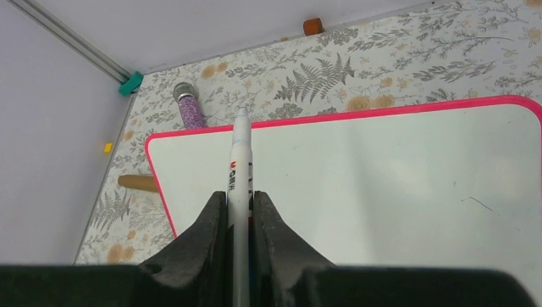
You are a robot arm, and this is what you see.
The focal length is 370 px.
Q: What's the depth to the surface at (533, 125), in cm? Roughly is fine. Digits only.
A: 27
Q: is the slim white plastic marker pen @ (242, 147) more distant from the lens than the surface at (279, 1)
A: no
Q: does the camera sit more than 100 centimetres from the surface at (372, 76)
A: no
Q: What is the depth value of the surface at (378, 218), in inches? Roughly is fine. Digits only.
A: 14
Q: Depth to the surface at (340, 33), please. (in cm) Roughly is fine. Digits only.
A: 71
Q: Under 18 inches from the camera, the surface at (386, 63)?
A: no
